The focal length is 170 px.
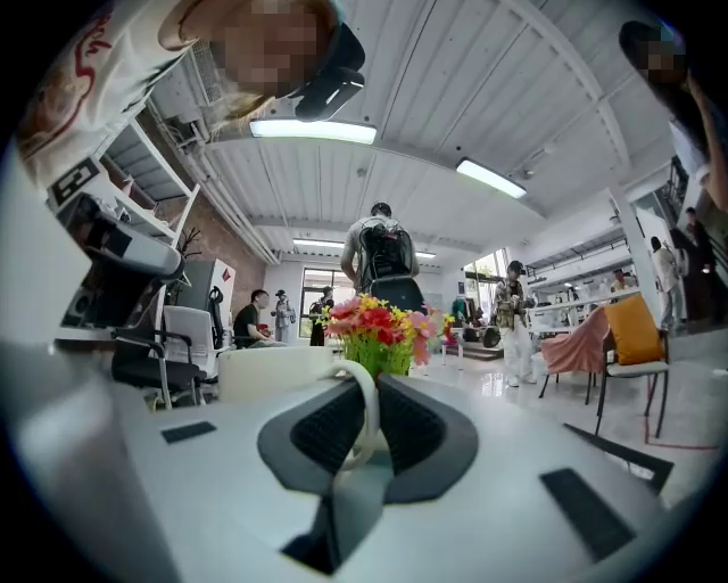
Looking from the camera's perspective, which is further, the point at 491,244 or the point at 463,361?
the point at 491,244

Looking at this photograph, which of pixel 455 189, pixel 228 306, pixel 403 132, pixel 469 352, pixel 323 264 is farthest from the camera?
pixel 323 264

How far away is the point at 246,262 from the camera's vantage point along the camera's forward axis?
11.725ft

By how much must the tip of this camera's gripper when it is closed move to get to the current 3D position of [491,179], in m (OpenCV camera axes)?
(1.536, -1.444, 1.545)

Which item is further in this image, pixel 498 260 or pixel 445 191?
pixel 498 260

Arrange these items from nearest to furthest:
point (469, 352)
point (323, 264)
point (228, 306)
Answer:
point (228, 306) < point (469, 352) < point (323, 264)

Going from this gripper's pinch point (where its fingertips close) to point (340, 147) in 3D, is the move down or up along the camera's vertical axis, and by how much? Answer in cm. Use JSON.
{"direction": "up", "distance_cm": 173.5}

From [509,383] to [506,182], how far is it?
101.86 inches

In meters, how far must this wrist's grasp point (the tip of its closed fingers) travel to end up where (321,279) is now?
5.153

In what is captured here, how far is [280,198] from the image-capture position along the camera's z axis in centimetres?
263.7

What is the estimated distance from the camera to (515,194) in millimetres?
1786

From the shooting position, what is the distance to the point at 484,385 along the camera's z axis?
1850mm

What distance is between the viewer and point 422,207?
2907mm

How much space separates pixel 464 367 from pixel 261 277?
5501 millimetres

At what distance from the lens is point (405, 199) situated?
2.727 metres

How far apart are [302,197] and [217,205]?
1426mm

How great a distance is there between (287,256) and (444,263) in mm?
4901

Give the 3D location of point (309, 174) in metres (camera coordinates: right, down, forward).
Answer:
(-0.871, -1.716, 2.189)

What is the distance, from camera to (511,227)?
3.054 metres

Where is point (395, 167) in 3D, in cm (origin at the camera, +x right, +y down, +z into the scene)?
(36.5, -171.4, 208.9)

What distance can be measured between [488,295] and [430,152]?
5.392 meters

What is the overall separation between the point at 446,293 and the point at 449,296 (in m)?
0.172

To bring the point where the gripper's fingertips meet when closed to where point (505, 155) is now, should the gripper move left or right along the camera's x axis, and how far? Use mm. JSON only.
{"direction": "right", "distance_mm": 1805}

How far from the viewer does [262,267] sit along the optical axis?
4534 millimetres

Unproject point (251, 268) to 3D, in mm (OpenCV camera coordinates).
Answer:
(-2992, -585, 3893)

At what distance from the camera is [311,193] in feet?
8.450

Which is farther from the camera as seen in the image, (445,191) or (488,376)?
(445,191)
